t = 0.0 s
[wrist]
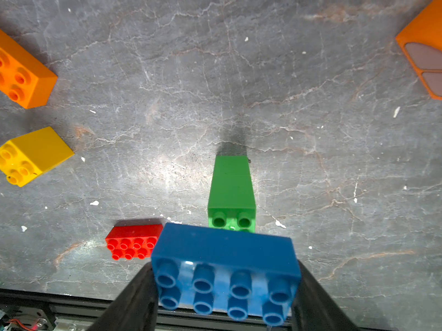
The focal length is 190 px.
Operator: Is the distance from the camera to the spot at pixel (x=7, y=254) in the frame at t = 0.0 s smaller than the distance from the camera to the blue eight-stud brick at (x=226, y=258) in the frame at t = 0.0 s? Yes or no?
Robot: no
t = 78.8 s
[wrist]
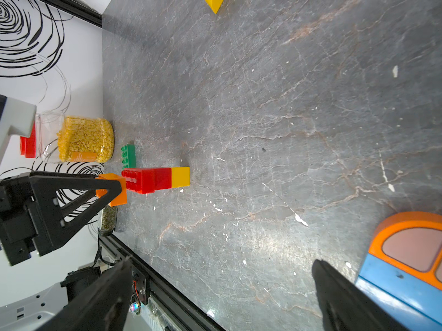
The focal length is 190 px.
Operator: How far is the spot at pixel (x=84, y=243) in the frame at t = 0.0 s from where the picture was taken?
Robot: approx. 251 mm
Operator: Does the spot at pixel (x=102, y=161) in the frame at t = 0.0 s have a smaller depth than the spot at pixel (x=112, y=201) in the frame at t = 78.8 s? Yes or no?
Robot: yes
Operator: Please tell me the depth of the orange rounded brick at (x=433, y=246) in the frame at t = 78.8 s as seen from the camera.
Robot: approx. 118 mm
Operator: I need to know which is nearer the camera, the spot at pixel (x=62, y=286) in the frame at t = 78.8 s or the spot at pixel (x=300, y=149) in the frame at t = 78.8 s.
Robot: the spot at pixel (x=300, y=149) in the frame at t = 78.8 s
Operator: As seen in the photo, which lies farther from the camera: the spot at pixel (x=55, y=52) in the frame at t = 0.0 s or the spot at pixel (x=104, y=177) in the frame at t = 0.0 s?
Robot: the spot at pixel (x=104, y=177) in the frame at t = 0.0 s
